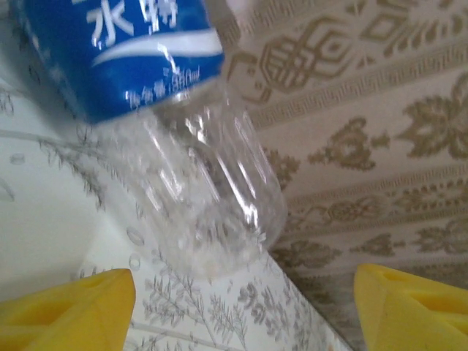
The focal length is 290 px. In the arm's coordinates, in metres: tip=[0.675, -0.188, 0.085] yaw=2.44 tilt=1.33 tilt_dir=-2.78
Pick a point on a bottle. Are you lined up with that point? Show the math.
Bottle: at (134, 65)
Going straight down, the gripper lands at: (118, 294)
Gap right in the image: about -0.056 m (measured parallel to the ground, though from here the point appears right of the landing spot)
Gap up in the image: about 0.046 m
Image right, in the arm's axes = (cos(yaw), sin(yaw)) = (cos(2.44), sin(2.44)) = (-0.764, 0.645)
Image up, in the arm's axes = (-sin(yaw), cos(yaw)) = (-0.645, -0.764)
Move = gap right * image right + gap up * image up = -0.056 * (-0.764, 0.645) + 0.046 * (-0.645, -0.764) = (0.013, -0.071) m
Target = tip + move = (0.675, -0.188) + (0.013, -0.071) = (0.688, -0.259) m
Length of the move = sqrt(0.013^2 + (-0.071)^2) = 0.072 m
Lined up (within 0.02 m)? 0.072 >= 0.02, so no
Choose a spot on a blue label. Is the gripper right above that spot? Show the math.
Blue label: at (118, 56)
Going straight down, the gripper lands at: (118, 294)
Gap right in the image: about -0.060 m
Gap up in the image: about 0.046 m
Image right, in the arm's axes = (cos(yaw), sin(yaw)) = (cos(2.44), sin(2.44)) = (-0.764, 0.645)
Image up, in the arm's axes = (-sin(yaw), cos(yaw)) = (-0.645, -0.764)
Move = gap right * image right + gap up * image up = -0.060 * (-0.764, 0.645) + 0.046 * (-0.645, -0.764) = (0.016, -0.074) m
Target = tip + move = (0.675, -0.188) + (0.016, -0.074) = (0.691, -0.262) m
Length of the move = sqrt(0.016^2 + (-0.074)^2) = 0.076 m
Lined up (within 0.02 m)? 0.076 >= 0.02, so no
